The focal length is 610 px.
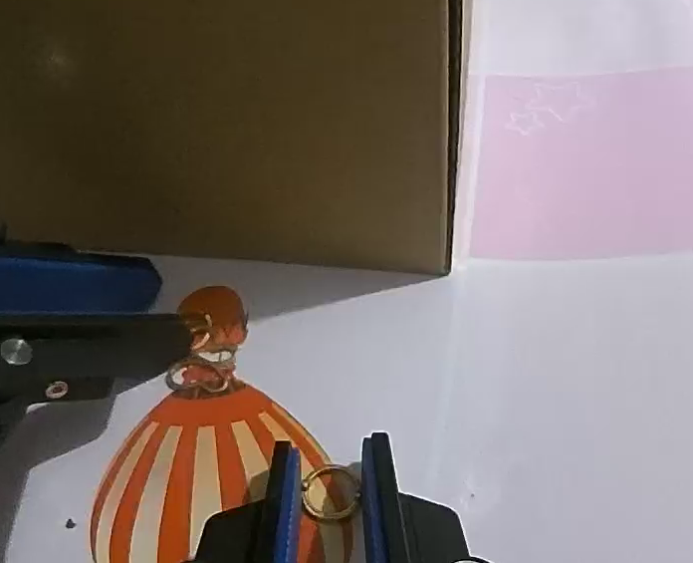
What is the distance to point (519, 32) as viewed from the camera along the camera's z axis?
239 mm

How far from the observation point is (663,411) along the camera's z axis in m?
0.122

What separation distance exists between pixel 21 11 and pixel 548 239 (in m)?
0.143

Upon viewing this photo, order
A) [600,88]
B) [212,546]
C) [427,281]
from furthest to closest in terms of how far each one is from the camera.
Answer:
1. [600,88]
2. [427,281]
3. [212,546]

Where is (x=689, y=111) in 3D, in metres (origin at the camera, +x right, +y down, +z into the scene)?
(0.119, -0.061, 0.184)

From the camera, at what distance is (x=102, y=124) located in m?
0.135

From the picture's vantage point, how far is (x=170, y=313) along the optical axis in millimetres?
160

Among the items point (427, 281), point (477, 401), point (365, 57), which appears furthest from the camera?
point (427, 281)

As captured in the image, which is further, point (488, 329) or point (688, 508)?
point (488, 329)

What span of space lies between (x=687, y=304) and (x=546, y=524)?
0.224 feet

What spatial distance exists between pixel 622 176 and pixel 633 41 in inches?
3.58

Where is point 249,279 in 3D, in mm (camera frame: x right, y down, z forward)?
(-26, -1, 164)

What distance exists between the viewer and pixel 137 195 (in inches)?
6.05

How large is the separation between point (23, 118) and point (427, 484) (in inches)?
5.13

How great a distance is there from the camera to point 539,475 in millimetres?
119

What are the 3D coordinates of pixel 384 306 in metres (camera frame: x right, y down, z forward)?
(0.010, 0.006, 0.153)

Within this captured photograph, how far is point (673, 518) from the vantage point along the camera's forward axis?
0.345ft

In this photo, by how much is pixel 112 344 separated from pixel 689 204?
159 mm

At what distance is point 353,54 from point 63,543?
0.400ft

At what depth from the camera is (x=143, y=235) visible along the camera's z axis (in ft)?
0.546

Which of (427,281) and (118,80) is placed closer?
(118,80)

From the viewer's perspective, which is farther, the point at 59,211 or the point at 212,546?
the point at 59,211

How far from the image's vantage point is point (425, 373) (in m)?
0.139
